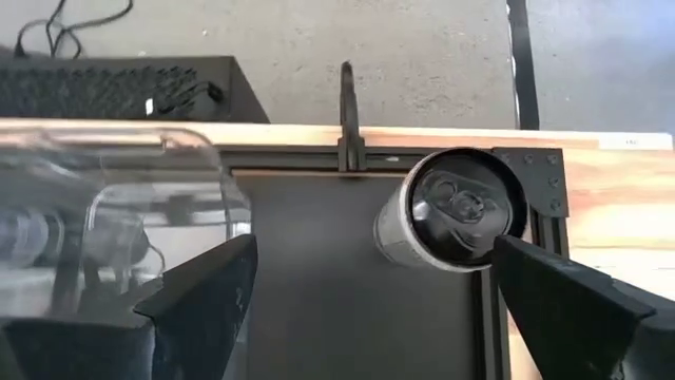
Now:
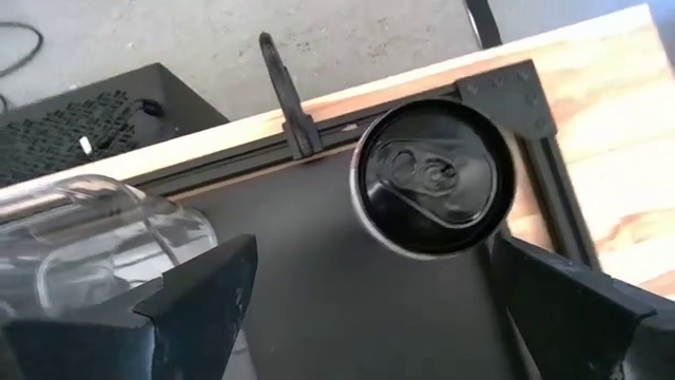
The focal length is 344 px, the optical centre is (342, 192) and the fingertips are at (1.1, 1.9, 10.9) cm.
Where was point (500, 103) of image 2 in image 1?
[526, 177]
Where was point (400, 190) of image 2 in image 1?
[438, 209]
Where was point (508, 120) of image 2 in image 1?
[528, 193]
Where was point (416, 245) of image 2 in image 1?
[439, 255]
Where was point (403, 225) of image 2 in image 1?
[433, 238]
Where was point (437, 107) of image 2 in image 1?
[480, 158]
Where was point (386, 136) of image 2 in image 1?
[437, 167]
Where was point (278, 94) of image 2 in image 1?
[345, 114]
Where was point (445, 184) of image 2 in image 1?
[472, 215]
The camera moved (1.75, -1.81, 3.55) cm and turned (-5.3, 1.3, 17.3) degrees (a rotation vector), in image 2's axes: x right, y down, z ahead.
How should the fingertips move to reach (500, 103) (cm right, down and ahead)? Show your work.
Match in image 1: (526, 177)
Lens distortion: small, but there's too little parallax to triangulate reliably
Depth ≈ 24.9 cm
Right of the camera ≈ 11.6 cm
Down from the camera ≈ -6.4 cm
From the fingertips = (right, down, depth) - fingertips = (11.6, -6.4, 24.9) - (1.1, 1.9, 10.9) = (10.5, -8.3, 14.0) cm
Between the fingers? no
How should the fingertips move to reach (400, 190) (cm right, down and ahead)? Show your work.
Match in image 1: (438, 209)
Lens distortion: small
Without the rotation = (438, 209) rotated by (5.3, -1.3, -17.3) degrees = (426, 150)
Parallax in y = 150 - 190 = -40 px
Pixels from centre = 150 - 192 = -42 px
Depth = (focal length · move down - pixels from centre · move ahead) / parallax = (344 · (-1.81) - (-42) · 3.55) / (-40) = (-622.64 - (-149.1)) / (-40) = -473.54 / (-40) = 11.8 cm
Right of the camera = (x - centre x) · depth / focal length = (400 - 342) · 11.8 / 344 = 2.0 cm
Down from the camera = (y - centre y) · depth / focal length = (190 - 192) · 11.8 / 344 = -0.1 cm
From the fingertips = (right, down, depth) - fingertips = (2.0, -0.1, 11.8) - (1.1, 1.9, 10.9) = (0.9, -2.0, 0.9) cm
Between the fingers? no
